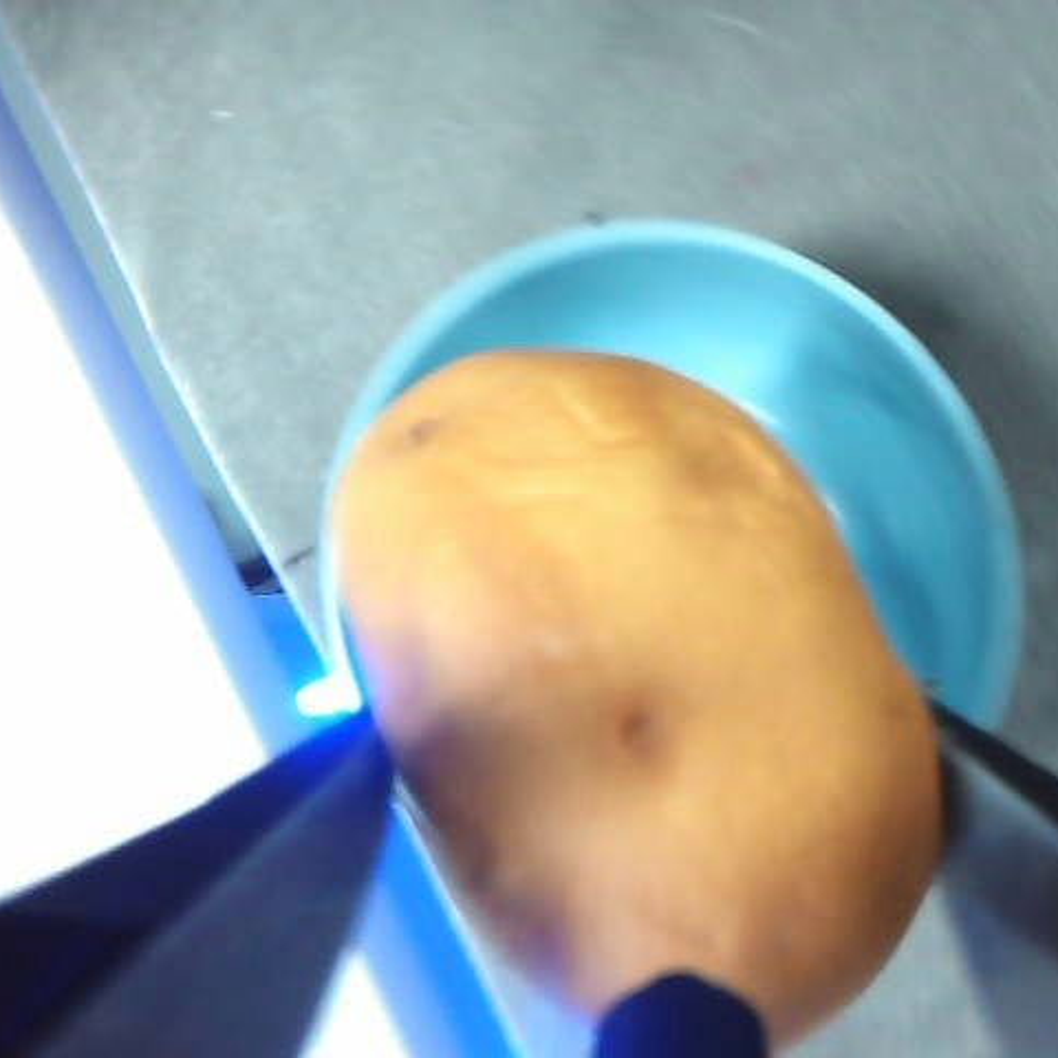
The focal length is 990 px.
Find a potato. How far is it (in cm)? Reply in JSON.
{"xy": [640, 686], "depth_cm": 8.7}
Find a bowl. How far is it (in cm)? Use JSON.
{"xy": [915, 472], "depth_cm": 20.6}
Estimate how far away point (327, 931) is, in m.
0.09
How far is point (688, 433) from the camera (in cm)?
10.0
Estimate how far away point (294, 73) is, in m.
0.23
